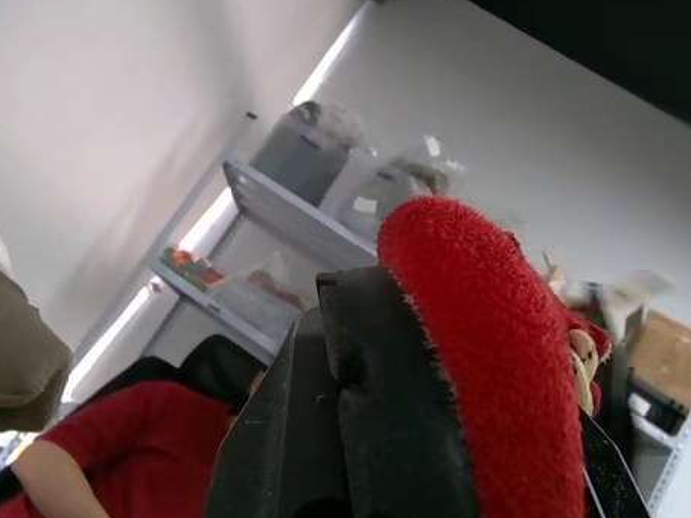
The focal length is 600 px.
The distance from the camera to the surface at (11, 410) is 19.6 centimetres.
From where the picture was taken, the surface at (419, 227) is about 7.1 centimetres away.
Between the surface at (440, 180) and the surface at (43, 367), the one that lies farther from the camera is the surface at (440, 180).
The surface at (28, 416) appears at a camera distance of 19.8 centimetres.
Of the two, the surface at (41, 517) and the surface at (455, 294), the one nearest the camera is the surface at (455, 294).
From the surface at (455, 294) to the surface at (419, 227) it is 1.1 centimetres.
